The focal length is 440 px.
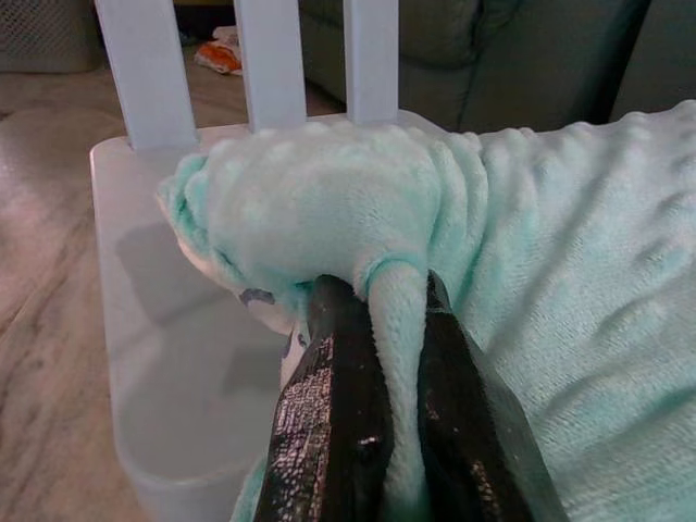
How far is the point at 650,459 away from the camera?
7.6 centimetres

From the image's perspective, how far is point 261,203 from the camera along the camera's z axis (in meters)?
0.104

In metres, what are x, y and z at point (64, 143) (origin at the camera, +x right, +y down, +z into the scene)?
(-0.637, -0.264, 0.966)

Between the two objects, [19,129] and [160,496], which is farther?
[19,129]

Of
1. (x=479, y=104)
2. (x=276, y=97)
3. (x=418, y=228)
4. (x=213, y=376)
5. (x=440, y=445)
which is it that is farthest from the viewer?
(x=479, y=104)

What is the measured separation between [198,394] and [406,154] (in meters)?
0.116

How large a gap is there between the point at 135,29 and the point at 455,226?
0.294m

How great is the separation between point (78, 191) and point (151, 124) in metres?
0.619

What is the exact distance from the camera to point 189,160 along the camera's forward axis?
0.143 m

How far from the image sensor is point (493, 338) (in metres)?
0.102

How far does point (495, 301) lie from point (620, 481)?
0.045 meters

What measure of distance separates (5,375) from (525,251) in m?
0.617

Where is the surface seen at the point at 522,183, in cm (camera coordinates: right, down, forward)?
(5.0, -2.4, 13.1)

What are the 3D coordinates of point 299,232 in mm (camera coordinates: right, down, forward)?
(-12, -6, 94)

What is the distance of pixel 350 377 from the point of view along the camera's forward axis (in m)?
0.063

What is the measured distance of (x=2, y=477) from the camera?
0.428 m

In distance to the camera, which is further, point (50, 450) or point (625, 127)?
point (50, 450)

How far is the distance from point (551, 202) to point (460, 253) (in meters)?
0.036

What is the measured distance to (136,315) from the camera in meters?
0.199

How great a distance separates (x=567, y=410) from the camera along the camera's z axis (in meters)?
0.085

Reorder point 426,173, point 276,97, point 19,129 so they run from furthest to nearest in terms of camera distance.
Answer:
point 19,129 → point 276,97 → point 426,173

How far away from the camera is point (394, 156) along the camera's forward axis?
11.2cm

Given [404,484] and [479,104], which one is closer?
[404,484]
